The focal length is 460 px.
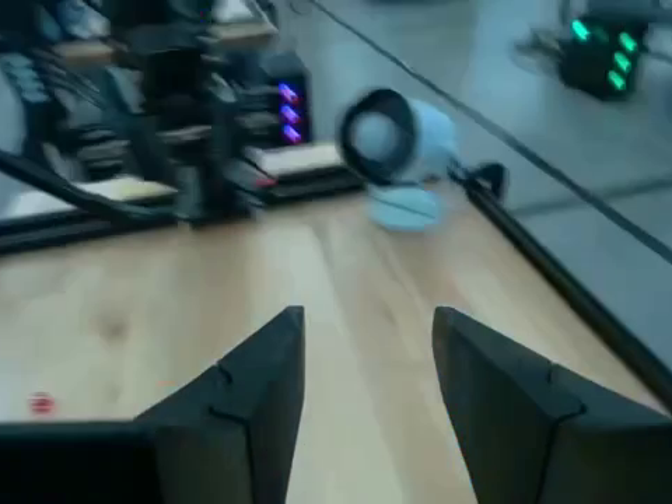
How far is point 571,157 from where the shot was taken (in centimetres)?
239.5

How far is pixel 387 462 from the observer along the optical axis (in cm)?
36.7

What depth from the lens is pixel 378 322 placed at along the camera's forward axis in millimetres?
492

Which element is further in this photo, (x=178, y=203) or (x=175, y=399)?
(x=178, y=203)

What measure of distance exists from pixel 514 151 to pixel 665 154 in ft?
2.420

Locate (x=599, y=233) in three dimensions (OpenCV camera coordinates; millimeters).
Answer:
(1111, -79, 1917)

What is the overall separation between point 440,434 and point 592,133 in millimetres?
2735

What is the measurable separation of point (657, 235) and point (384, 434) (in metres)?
1.930

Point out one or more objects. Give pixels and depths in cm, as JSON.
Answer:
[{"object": "white cylinder", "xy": [394, 136], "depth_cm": 54.0}]

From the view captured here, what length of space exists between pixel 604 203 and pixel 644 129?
0.900m

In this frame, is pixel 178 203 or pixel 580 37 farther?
pixel 580 37

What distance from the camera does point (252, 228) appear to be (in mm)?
650

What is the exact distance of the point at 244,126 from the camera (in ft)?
1.442

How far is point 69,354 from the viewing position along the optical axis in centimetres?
48.4

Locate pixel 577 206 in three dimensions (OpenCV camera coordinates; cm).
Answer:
(110.9, -20.9, 209.3)

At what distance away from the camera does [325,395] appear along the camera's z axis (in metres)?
0.423

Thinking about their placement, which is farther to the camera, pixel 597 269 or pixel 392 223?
pixel 597 269

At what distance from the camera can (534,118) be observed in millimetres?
2811
